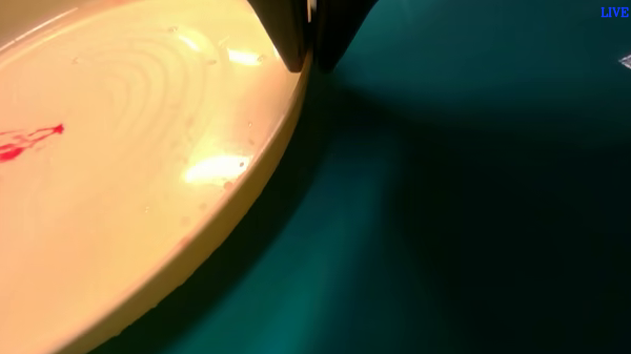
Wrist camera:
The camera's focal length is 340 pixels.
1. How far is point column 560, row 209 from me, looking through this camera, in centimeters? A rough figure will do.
7 cm
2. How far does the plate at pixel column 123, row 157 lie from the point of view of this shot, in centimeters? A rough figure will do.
11 cm
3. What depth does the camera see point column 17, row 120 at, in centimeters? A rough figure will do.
14 cm
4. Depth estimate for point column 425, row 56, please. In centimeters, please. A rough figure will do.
10 cm
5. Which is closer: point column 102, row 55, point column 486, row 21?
point column 486, row 21
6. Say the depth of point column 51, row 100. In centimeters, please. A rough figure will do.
14 cm
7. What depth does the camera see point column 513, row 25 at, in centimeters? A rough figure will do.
10 cm
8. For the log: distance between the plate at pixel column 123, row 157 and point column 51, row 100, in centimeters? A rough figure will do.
6 cm
